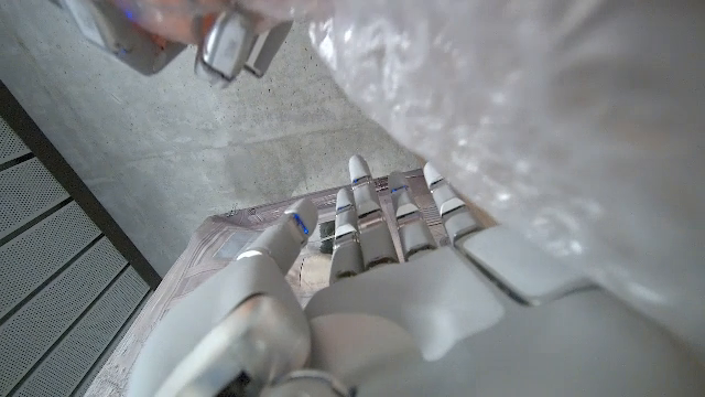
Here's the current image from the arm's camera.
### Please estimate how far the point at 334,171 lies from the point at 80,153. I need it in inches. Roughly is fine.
44 inches.

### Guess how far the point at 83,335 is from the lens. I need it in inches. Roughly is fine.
42 inches.

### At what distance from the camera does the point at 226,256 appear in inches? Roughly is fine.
28 inches.

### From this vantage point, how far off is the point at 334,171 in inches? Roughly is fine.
45 inches.

